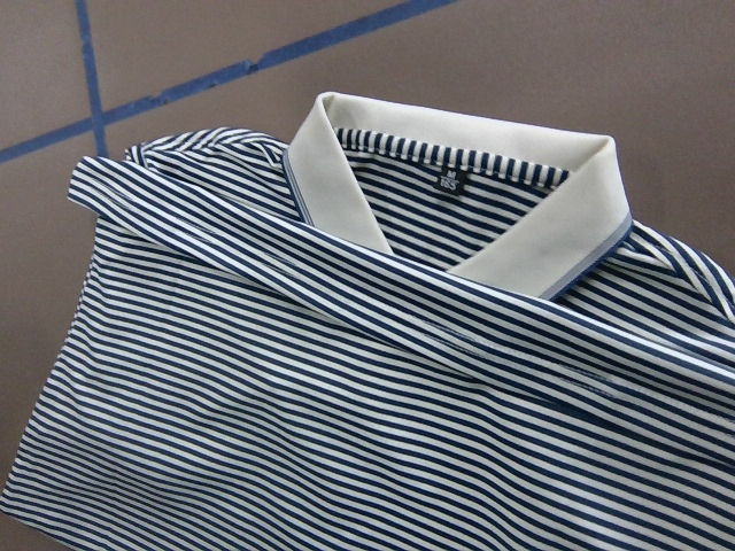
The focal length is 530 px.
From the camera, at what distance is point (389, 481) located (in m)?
0.29

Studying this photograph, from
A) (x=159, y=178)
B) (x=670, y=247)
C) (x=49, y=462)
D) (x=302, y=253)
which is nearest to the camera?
(x=670, y=247)

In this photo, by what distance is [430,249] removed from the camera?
0.29 metres

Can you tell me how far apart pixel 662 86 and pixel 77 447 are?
15.75 inches

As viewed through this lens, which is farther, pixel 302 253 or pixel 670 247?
pixel 302 253

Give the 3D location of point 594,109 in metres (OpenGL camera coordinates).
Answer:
(0.113, 0.082, -0.266)

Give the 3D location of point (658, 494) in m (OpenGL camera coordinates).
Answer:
(0.137, -0.104, -0.250)

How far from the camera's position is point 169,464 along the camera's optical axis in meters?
0.32

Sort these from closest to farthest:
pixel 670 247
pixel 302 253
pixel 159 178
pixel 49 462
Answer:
1. pixel 670 247
2. pixel 302 253
3. pixel 159 178
4. pixel 49 462

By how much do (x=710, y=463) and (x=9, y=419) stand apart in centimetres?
45.1

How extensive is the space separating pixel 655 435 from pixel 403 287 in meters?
0.14

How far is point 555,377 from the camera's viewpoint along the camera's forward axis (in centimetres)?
26.3

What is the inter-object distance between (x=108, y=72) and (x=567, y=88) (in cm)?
30.0

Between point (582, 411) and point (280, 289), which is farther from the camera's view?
point (280, 289)

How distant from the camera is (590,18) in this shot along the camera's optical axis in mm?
267

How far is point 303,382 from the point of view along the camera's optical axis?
0.30 m

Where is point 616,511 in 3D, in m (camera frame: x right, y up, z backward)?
(0.119, -0.114, -0.254)

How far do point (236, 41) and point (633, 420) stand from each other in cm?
31.1

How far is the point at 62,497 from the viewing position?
1.182ft

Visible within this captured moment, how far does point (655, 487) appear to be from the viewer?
0.821ft

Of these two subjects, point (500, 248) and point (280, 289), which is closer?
point (500, 248)

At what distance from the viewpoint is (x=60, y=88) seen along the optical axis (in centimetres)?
38.0

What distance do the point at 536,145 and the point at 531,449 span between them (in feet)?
0.50
